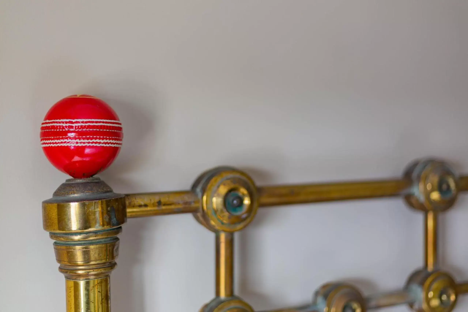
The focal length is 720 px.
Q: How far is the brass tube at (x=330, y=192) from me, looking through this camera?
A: about 28.8 in
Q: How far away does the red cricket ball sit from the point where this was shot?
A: about 23.4 in
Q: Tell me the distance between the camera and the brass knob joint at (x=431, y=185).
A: about 30.3 in
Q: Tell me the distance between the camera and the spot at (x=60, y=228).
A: about 23.4 in
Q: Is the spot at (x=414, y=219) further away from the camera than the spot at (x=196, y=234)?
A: yes
